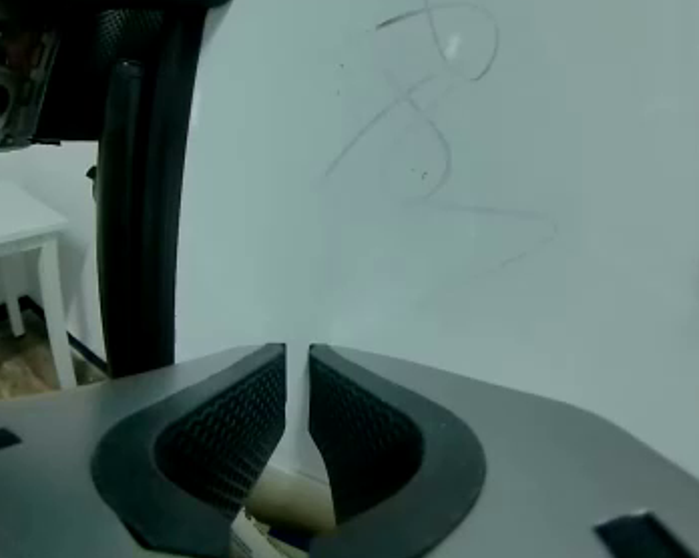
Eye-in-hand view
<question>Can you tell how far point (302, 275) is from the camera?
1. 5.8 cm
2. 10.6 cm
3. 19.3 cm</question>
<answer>2. 10.6 cm</answer>
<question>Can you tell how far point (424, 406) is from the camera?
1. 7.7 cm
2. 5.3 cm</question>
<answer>1. 7.7 cm</answer>
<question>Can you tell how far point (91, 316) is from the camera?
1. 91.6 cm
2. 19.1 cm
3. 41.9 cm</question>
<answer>1. 91.6 cm</answer>
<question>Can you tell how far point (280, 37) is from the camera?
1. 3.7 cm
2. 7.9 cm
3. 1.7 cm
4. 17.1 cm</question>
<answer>2. 7.9 cm</answer>
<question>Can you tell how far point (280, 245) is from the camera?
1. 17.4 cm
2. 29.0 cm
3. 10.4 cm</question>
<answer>3. 10.4 cm</answer>
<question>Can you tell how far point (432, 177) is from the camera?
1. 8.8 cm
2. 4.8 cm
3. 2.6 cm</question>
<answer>1. 8.8 cm</answer>
